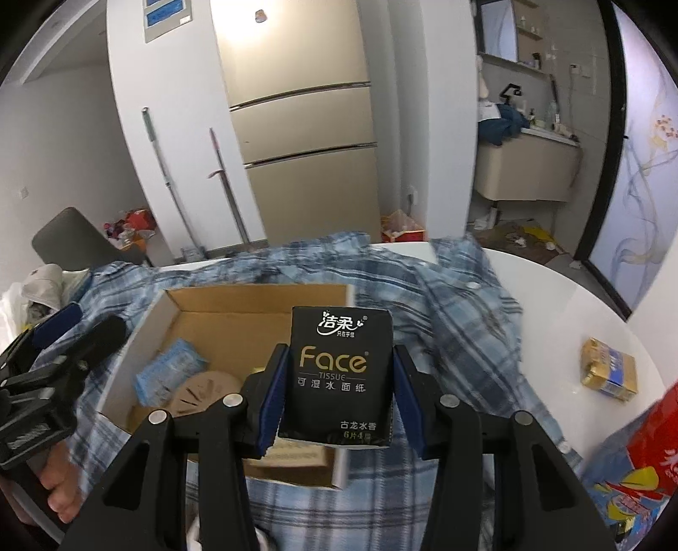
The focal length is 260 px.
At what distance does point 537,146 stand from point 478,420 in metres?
1.47

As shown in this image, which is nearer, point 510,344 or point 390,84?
point 510,344

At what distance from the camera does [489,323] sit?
0.20 meters

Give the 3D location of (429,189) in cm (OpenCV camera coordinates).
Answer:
(42.6, -40.7, 113.9)

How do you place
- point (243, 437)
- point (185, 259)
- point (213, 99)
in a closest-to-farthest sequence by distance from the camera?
point (243, 437) < point (213, 99) < point (185, 259)

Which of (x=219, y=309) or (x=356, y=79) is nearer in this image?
(x=219, y=309)

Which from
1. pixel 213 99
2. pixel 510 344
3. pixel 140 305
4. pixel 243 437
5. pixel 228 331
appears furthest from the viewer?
pixel 213 99

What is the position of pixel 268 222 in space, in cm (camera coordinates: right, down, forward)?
(-30.6, -23.3, 110.4)

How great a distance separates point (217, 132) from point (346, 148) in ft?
2.81

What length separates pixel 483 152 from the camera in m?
1.05

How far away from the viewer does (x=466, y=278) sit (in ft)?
0.86

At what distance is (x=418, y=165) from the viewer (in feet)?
3.94

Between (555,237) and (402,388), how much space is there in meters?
2.20

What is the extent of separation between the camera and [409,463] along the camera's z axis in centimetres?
15.5

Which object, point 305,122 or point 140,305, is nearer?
point 140,305

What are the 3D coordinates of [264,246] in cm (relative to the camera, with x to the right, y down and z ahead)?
(-51.3, -19.9, 174.5)

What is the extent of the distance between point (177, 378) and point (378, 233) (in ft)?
3.54

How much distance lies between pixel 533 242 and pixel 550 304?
1.74 meters

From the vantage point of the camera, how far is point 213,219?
158.9cm

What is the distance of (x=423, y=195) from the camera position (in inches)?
48.53

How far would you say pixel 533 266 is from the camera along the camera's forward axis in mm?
304

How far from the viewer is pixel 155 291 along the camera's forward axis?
338mm

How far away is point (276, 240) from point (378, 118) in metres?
0.90
